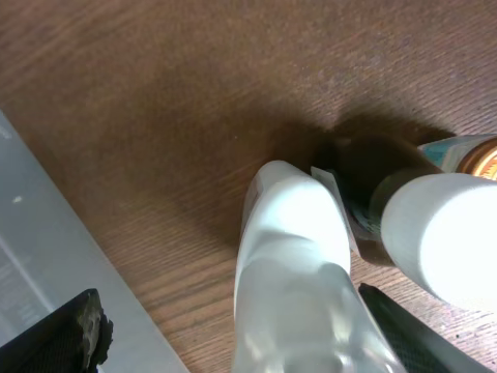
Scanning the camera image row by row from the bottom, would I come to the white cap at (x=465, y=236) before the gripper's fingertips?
no
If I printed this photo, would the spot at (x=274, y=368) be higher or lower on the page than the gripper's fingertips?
lower
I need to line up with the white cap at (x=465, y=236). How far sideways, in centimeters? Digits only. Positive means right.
5.5
